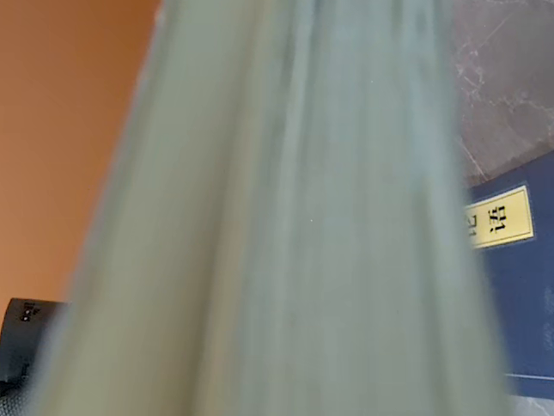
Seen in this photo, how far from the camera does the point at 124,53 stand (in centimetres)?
76.0

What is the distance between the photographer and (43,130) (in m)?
0.73

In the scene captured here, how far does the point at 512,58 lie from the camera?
1.412ft

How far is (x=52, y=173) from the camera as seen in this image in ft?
2.42

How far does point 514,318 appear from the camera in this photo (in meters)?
0.38

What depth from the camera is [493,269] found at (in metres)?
0.40

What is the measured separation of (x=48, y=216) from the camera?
739 mm

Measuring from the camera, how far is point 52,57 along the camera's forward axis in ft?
2.40

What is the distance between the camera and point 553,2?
15.67 inches
